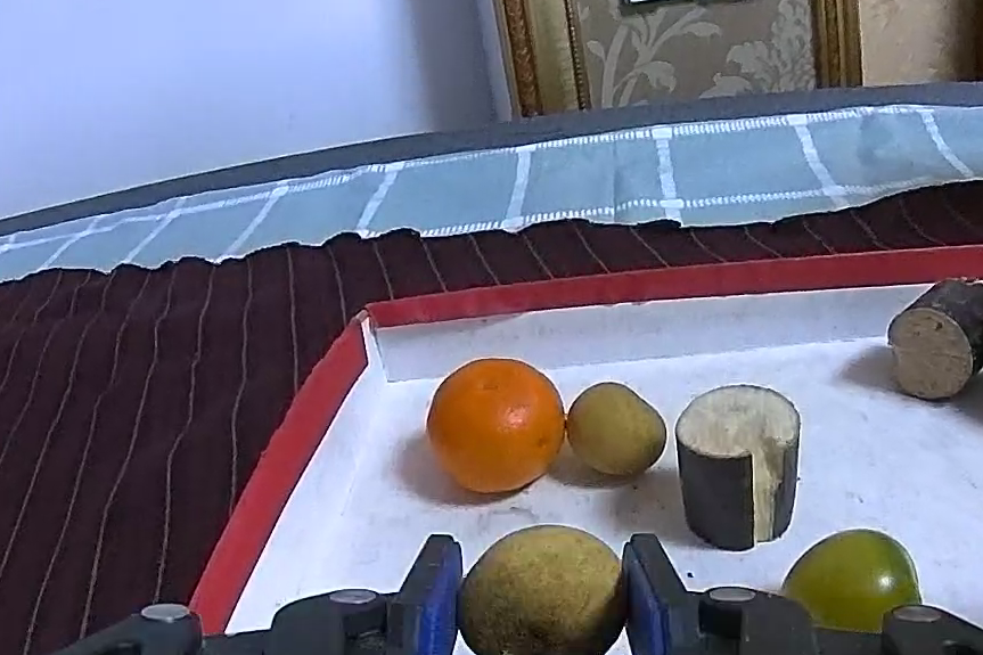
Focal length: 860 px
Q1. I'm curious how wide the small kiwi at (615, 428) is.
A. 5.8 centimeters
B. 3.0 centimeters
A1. B

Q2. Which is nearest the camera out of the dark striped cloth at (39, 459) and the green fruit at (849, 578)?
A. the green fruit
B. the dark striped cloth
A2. A

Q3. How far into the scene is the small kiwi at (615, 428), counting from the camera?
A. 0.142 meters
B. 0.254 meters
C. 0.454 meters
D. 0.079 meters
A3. B

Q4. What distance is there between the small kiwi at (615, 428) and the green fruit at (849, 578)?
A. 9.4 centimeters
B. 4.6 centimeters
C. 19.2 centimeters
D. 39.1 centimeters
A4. A

